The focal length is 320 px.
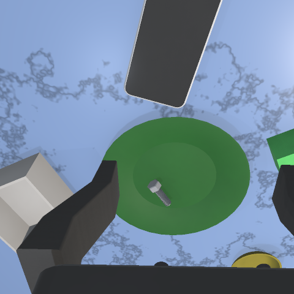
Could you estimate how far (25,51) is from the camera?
14.09 inches

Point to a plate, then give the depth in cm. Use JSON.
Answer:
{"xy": [183, 172], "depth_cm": 43.2}

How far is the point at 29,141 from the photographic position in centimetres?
42.1

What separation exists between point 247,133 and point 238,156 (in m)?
0.031

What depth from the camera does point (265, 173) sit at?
43.0 cm

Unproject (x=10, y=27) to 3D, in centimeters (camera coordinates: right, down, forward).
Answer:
(-14.0, -12.4, 34.5)

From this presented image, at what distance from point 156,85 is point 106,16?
0.088m

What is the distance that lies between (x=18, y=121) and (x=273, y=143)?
12.38 inches

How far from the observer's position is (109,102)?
38.5 centimetres

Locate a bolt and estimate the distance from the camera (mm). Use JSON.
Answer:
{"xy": [160, 193], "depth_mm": 438}

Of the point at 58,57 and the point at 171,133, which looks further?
the point at 171,133

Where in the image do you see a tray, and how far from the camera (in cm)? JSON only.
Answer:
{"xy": [17, 199], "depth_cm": 47.3}

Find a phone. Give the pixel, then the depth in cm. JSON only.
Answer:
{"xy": [169, 49], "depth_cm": 33.8}

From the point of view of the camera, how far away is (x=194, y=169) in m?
0.427

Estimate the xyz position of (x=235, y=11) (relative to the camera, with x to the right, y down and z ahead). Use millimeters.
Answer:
(91, -138, 321)

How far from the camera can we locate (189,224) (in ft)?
1.547

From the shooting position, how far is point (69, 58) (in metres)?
0.359

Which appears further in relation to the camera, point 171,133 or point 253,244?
point 253,244

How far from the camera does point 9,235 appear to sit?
0.461 meters

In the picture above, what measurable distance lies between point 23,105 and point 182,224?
0.885ft
